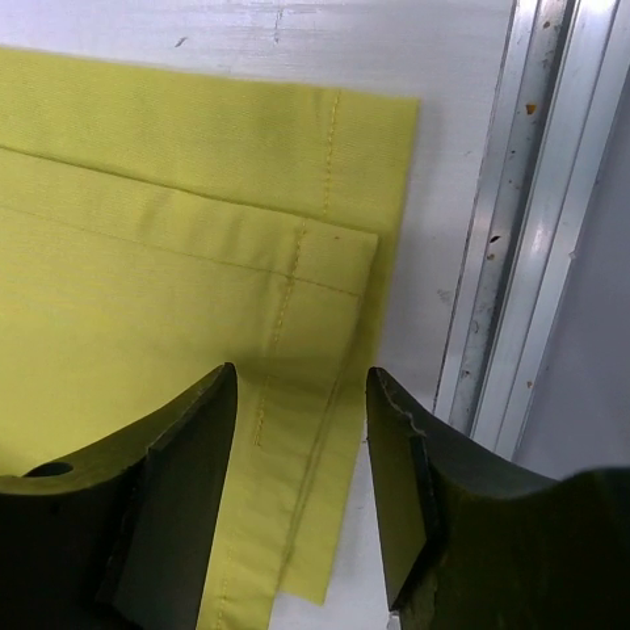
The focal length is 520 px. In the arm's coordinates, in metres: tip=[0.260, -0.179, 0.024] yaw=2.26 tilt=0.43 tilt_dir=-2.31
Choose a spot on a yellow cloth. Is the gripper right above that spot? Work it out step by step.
Yellow cloth: pixel (121, 229)
Where the gripper would land: (303, 361)
Gap right in the picture: about -0.051 m
Gap up in the picture: about 0.041 m
Picture right, in the arm's axes = (cos(yaw), sin(yaw)) = (cos(2.26), sin(2.26)) = (-0.636, 0.772)
Picture up, in the arm's axes = (-sin(yaw), cos(yaw)) = (-0.772, -0.636)
Move = gap right * picture right + gap up * picture up = -0.051 * (-0.636, 0.772) + 0.041 * (-0.772, -0.636) = (0.001, -0.065) m
Goal = tip + move = (0.260, -0.179) + (0.001, -0.065) = (0.261, -0.244) m
Distance to move = sqrt(0.001^2 + (-0.065)^2) = 0.065 m
Lined up (within 0.02 m)? 0.065 >= 0.02, so no
